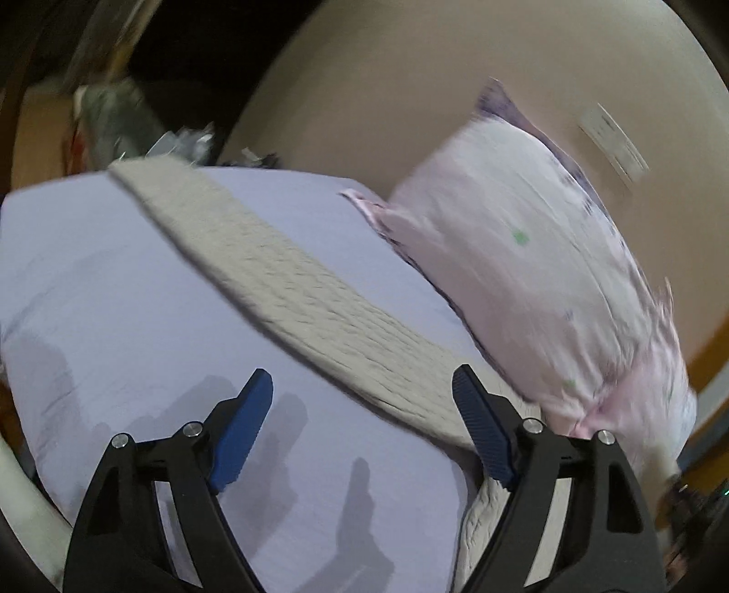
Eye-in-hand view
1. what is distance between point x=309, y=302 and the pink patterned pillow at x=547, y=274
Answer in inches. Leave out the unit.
13.0
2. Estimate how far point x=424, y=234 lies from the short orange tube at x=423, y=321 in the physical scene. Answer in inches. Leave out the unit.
no short orange tube in this image
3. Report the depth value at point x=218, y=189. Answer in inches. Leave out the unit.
8.6
